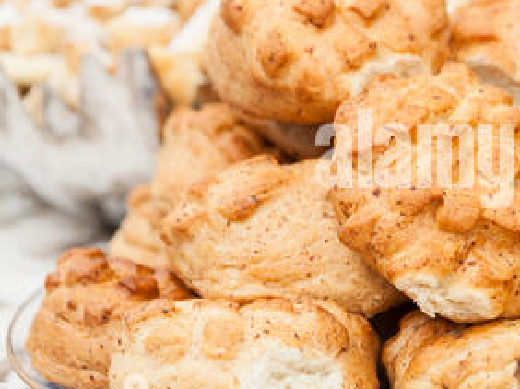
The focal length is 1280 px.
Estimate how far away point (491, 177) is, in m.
0.31
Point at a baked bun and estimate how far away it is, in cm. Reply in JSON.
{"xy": [249, 369], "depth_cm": 30.1}
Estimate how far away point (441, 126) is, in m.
0.31
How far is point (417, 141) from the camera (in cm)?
31.0
